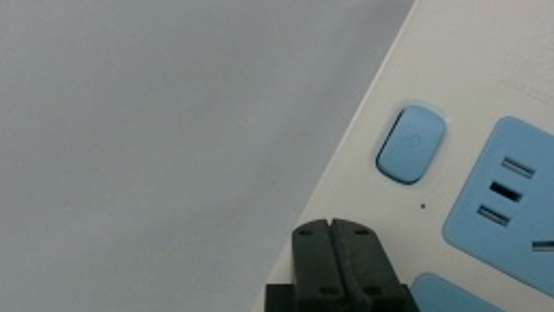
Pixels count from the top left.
- Is a small rightward camera yaw a good way to centre the strip @ (527, 78)?
- Yes.
- Which way in the image would the socket @ (537, 207) need to slide to cover the blue switch @ (411, 143), right or left?
- Left.
- A cursor meant for the blue switch @ (411, 143) was placed on the strip @ (527, 78) by mistake. Which direction, as seen in this photo, corrects it: right or left?
- Left.
- For a close-range photo scan at the same distance, which of the blue switch @ (411, 143) or the socket @ (537, 207) would take fewer shots to cover completely?
- The blue switch.
- To slide the socket @ (537, 207) away from the centre of the photo, which side of it should you push on, right or left?
- Left.
